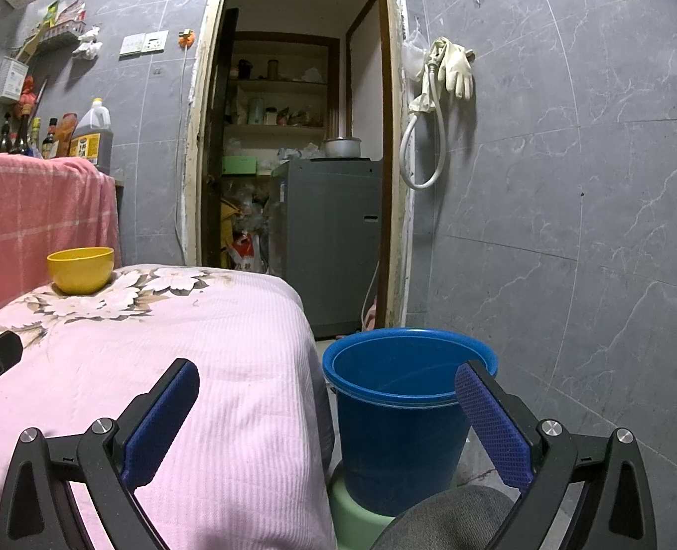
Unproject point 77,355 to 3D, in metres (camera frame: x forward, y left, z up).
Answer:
(0.196, 0.236, -0.074)

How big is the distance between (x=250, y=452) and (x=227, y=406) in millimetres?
41

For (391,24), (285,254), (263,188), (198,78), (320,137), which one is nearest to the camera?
(198,78)

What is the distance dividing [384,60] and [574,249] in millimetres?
990

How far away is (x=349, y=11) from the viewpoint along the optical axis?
1538mm

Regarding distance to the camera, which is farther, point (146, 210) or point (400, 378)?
point (146, 210)

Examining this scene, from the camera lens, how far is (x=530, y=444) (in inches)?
2.35

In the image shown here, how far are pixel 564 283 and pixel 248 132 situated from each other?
2.107m

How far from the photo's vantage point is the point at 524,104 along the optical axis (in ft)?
1.902

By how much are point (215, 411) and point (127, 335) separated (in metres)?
0.147

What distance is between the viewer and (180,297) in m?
0.398

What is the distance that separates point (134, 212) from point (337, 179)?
85.1 cm

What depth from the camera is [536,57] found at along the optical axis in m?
0.492

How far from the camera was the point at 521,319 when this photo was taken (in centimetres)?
67.4

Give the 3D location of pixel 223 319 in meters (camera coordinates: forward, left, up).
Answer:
(0.319, 0.126, -0.049)

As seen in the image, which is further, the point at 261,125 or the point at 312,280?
the point at 261,125

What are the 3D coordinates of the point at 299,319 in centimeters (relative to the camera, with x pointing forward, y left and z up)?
(35.8, 4.6, -5.3)

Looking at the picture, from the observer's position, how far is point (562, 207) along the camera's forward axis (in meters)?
0.535

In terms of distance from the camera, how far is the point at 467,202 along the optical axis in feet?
2.864

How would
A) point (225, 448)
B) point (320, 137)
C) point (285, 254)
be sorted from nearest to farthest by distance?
point (225, 448) → point (285, 254) → point (320, 137)

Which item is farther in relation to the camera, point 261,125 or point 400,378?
point 261,125

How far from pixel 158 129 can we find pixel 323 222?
0.788 m

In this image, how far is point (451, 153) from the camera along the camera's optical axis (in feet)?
3.019
